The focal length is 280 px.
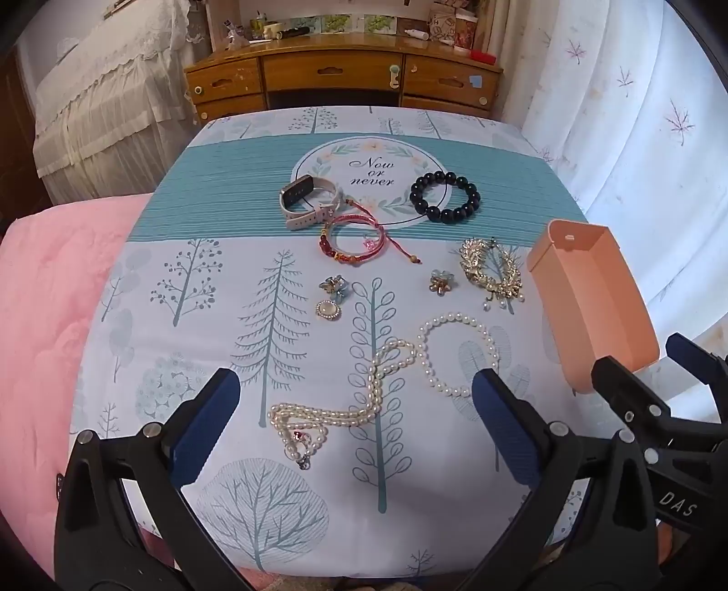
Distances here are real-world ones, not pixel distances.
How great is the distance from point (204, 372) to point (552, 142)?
0.828 meters

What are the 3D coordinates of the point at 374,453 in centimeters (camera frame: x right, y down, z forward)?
(1.3, 11.9, 17.3)

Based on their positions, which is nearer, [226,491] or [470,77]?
[226,491]

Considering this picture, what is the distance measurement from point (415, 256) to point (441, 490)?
205 mm

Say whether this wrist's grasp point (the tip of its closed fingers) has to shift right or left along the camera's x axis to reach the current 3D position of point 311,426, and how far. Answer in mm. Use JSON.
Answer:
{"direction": "left", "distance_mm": 32}

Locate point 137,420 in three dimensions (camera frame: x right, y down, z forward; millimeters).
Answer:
(-196, 121, 170)

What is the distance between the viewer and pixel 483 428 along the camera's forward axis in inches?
7.04

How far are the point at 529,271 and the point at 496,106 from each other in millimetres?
881

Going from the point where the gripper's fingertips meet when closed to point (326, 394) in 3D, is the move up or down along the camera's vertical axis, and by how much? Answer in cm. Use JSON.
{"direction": "down", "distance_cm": 4.6}

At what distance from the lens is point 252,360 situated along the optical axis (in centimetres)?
20.7

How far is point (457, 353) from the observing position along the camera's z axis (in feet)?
0.700

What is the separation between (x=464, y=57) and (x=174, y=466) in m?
1.111

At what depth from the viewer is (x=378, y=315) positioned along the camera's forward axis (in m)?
0.232

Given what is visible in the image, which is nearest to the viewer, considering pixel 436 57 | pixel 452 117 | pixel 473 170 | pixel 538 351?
pixel 538 351

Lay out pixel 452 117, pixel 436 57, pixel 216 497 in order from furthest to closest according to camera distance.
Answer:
pixel 436 57 > pixel 452 117 > pixel 216 497

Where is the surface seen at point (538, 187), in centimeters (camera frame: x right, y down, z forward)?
(28.1, -15.2, 34.6)

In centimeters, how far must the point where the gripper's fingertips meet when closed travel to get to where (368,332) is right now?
9.4

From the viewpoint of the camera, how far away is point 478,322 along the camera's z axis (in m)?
0.225

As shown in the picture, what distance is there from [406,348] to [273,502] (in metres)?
0.160

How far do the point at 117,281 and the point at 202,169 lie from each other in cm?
21.3

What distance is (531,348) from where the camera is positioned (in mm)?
213

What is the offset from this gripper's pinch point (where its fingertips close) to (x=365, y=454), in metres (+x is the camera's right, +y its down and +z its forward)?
(0.007, 0.085, 0.042)

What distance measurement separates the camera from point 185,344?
0.212 metres

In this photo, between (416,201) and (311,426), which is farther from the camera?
(416,201)

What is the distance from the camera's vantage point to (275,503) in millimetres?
149

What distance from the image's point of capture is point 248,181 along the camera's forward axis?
332 millimetres

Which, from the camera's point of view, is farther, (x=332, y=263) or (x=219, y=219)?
(x=219, y=219)
